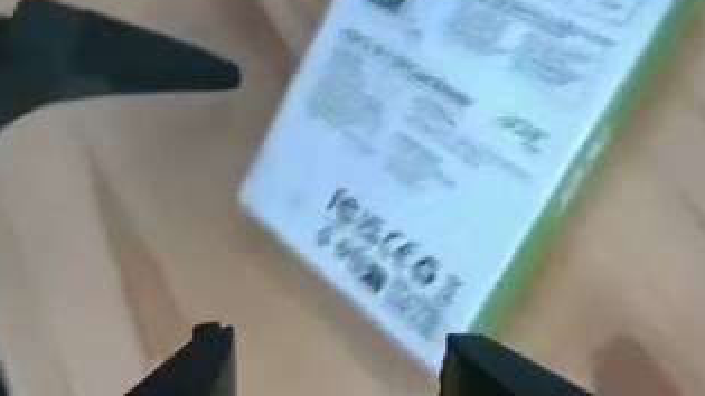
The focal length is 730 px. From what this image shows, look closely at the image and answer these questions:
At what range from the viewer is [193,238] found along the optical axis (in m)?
0.258

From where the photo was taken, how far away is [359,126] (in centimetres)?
19.5

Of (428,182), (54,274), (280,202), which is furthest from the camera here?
(54,274)

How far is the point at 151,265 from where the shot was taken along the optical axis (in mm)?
272

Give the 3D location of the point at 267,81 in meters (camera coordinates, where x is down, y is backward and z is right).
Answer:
(-0.038, -0.240, -0.029)

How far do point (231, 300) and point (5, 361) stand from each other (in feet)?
0.551

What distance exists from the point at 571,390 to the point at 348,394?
135 millimetres

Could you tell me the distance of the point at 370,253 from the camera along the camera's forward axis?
7.48 inches

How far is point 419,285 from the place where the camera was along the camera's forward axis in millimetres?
180

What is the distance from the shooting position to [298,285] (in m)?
0.225

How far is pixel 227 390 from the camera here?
89mm

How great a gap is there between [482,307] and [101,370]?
18.4 cm

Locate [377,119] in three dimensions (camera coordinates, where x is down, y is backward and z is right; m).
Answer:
(-0.020, -0.192, 0.006)

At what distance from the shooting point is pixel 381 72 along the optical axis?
19.2cm

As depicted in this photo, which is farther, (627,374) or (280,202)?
(280,202)

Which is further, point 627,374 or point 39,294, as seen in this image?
point 39,294

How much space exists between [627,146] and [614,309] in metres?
0.037

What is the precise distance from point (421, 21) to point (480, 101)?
0.027m

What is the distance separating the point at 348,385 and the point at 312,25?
0.366 ft

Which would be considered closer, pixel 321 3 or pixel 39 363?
pixel 321 3

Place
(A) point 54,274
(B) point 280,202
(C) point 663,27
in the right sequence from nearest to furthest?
(C) point 663,27 → (B) point 280,202 → (A) point 54,274

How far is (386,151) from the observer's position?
189 millimetres

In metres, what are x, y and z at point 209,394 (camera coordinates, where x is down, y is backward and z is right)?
(0.022, -0.079, -0.016)
